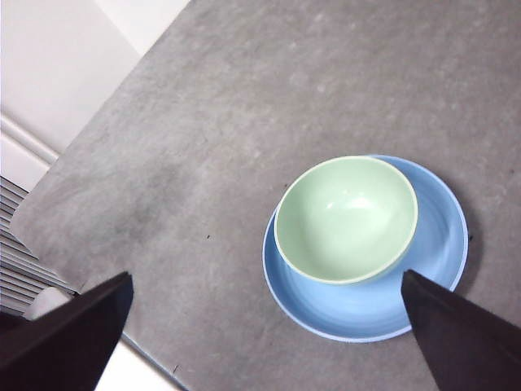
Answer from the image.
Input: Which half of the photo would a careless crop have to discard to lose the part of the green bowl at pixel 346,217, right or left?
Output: Right
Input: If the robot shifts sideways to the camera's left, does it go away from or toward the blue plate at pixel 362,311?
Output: Away from
